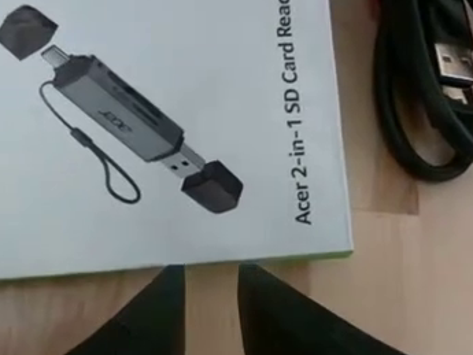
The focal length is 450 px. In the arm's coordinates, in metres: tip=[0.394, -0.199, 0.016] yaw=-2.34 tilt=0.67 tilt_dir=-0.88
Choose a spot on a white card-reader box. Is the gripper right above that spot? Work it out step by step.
White card-reader box: pixel (118, 122)
Going straight down, the gripper lands at: (205, 294)
Gap right in the image ≈ -0.024 m
Gap up in the image ≈ 0.035 m
Image right, in the arm's axes = (cos(yaw), sin(yaw)) = (cos(-2.34), sin(-2.34)) = (-0.696, -0.718)
Image up, in the arm's axes = (-sin(yaw), cos(yaw)) = (0.718, -0.696)
Move = gap right × image right + gap up × image up = -0.024 × (-0.696, -0.718) + 0.035 × (0.718, -0.696) = (0.042, -0.007) m
Goal = tip + move = (0.394, -0.199) + (0.042, -0.007) = (0.436, -0.206) m
Length of the move = √(0.042² + (-0.007)²) = 0.043 m
Lined up (within 0.02 m)? 0.043 ≥ 0.02, so no
